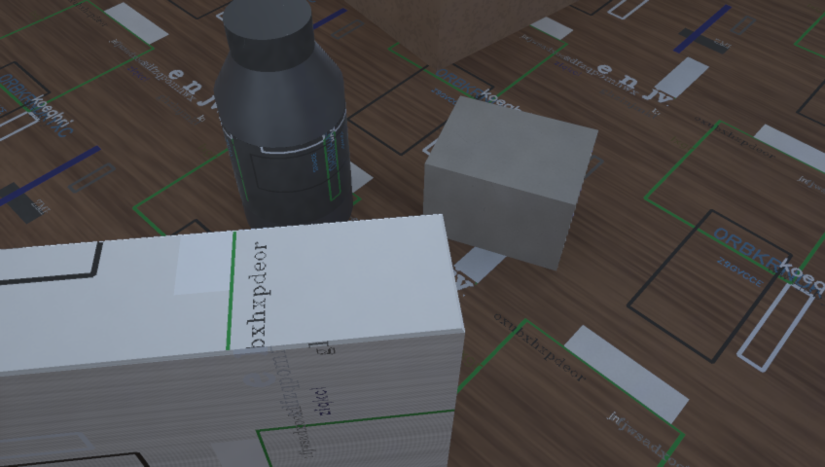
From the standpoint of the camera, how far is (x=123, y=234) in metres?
0.300

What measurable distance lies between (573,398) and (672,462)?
0.127ft

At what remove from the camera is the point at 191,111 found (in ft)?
1.152

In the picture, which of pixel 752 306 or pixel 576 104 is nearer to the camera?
pixel 752 306

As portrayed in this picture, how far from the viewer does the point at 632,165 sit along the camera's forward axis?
1.085 feet

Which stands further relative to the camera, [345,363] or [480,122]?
[480,122]

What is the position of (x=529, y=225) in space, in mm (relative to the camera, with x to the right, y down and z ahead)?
(47, -3, 276)

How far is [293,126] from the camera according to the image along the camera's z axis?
24.6 cm

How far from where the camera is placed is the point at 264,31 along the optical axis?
230 mm

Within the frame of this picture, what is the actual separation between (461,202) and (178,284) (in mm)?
137

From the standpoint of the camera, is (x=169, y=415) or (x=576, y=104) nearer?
(x=169, y=415)

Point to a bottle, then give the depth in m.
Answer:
(283, 117), 0.244 m

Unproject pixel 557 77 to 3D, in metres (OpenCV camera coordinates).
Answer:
(0.078, -0.084, 0.373)

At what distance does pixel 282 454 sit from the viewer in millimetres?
205

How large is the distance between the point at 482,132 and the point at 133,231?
155mm

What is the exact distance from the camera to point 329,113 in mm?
253

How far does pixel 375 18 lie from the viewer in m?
0.399

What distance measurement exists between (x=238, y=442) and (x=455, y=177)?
129mm
